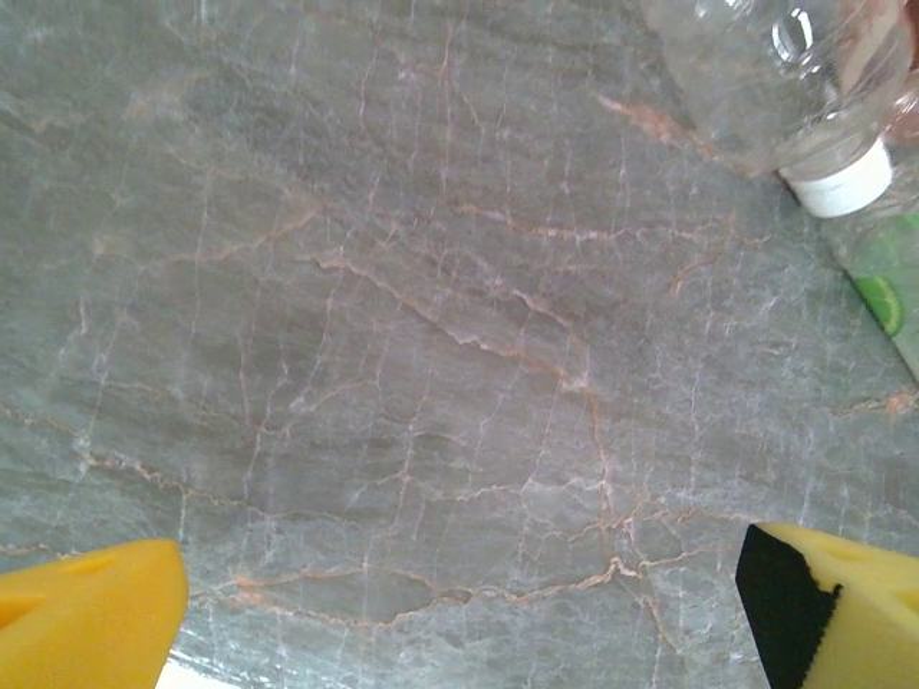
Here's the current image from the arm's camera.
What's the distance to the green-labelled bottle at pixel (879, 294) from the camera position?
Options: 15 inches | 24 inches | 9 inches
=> 9 inches
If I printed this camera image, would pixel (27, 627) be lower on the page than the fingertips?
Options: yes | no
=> yes
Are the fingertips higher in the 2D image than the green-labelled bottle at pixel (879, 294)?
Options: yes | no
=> no
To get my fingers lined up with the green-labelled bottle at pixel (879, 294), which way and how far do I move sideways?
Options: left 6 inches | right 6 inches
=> right 6 inches
